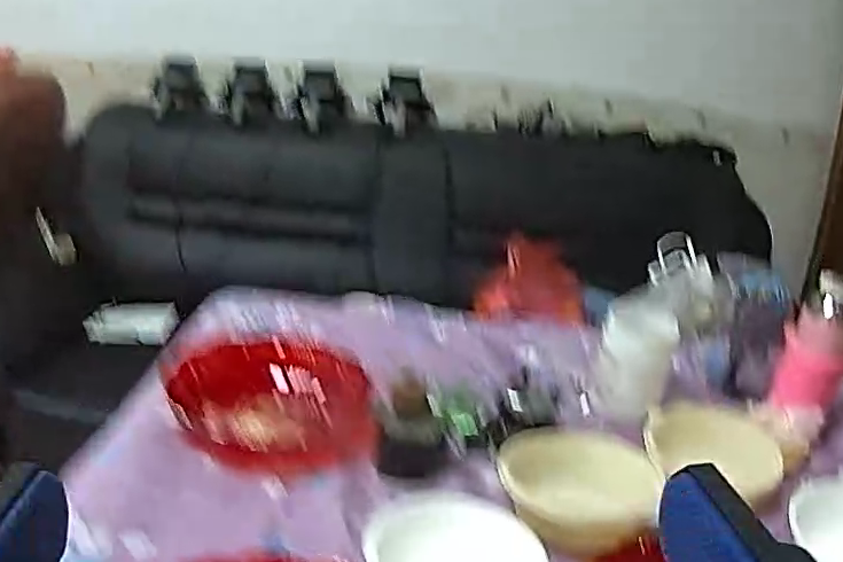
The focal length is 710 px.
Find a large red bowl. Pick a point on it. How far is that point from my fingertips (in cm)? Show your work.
Where the fingertips would meet: at (363, 447), depth: about 13.1 cm
Large red bowl: at (270, 404), depth: about 71.8 cm
Ahead = object depth - fingertip depth = 71.8 - 13.1 = 58.7 cm
Right of the fingertips: about -9.8 cm
Down from the fingertips: about 11.1 cm
Distance = sqrt(ahead^2 + right^2 + down^2) = sqrt(58.7^2 + (-9.8)^2 + 11.1^2) = 60.5 cm
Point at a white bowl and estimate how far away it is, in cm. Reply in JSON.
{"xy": [455, 560], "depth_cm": 50.6}
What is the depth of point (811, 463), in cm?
63.8
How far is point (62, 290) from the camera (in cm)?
154.2
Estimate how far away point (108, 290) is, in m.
1.71
